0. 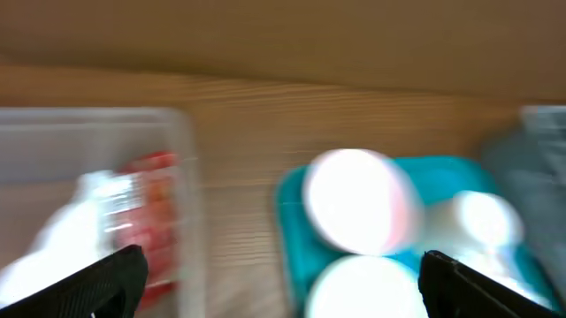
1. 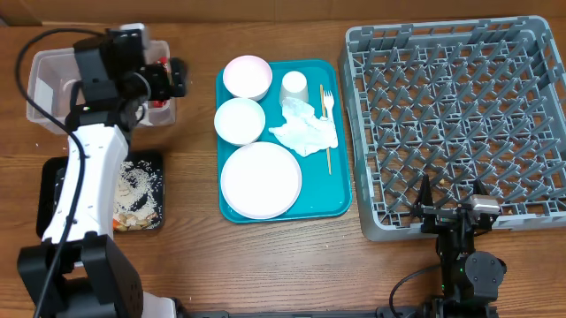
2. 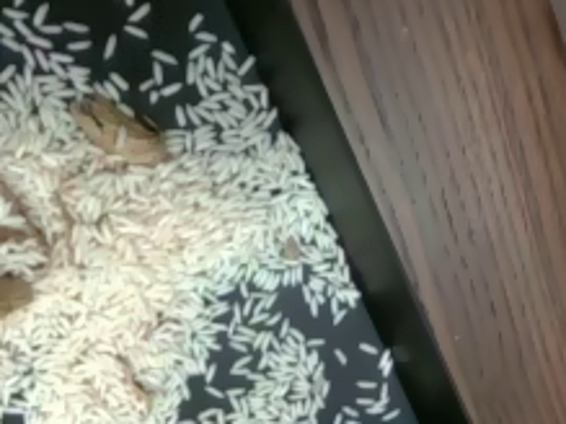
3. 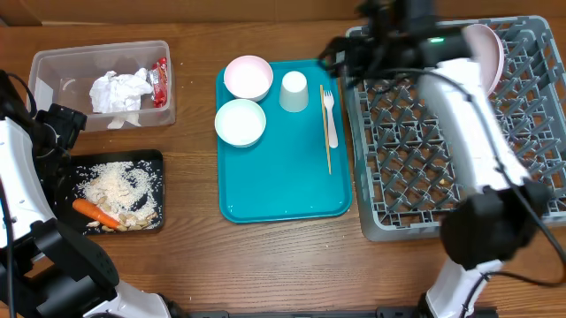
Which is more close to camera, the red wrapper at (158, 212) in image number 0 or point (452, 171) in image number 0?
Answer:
The red wrapper at (158, 212) in image number 0 is closest.
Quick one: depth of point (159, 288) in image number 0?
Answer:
About 10.4 inches from the camera.
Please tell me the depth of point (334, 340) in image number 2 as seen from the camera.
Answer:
Its depth is about 10.4 inches.
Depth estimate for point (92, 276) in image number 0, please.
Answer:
Its depth is about 2.8 inches.
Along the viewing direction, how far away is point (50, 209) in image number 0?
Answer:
10.8 inches.
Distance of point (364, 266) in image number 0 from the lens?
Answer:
It's roughly 11.5 inches from the lens.
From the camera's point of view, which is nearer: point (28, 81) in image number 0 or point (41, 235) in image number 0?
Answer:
Point (41, 235) in image number 0 is in front.
